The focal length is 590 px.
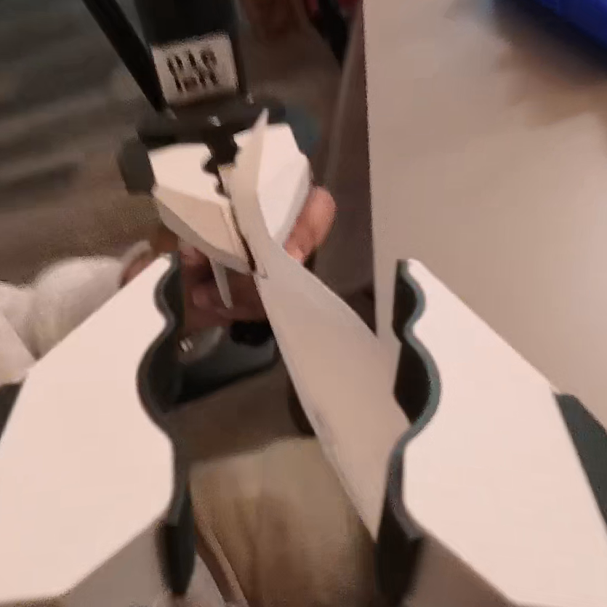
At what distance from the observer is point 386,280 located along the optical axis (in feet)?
1.24

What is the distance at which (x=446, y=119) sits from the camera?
44.2cm

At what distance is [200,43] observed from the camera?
0.28 metres

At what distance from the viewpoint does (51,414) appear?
8.5cm

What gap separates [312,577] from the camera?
0.38m
